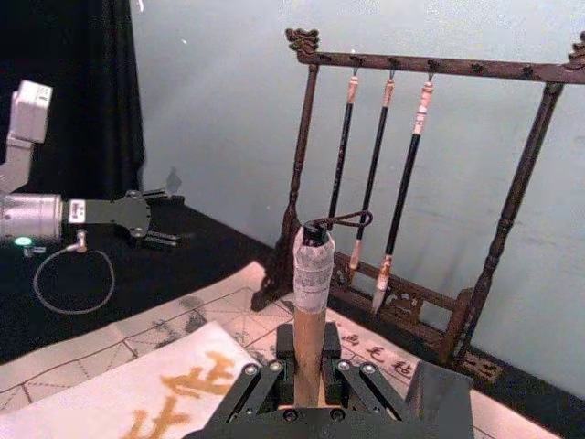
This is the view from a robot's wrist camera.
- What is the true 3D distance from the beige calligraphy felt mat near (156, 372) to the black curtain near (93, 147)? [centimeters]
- Around 77.4 cm.
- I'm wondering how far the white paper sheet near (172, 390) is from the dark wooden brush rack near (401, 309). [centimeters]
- Around 27.0 cm.
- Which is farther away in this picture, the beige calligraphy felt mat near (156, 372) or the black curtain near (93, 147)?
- The black curtain is deeper.
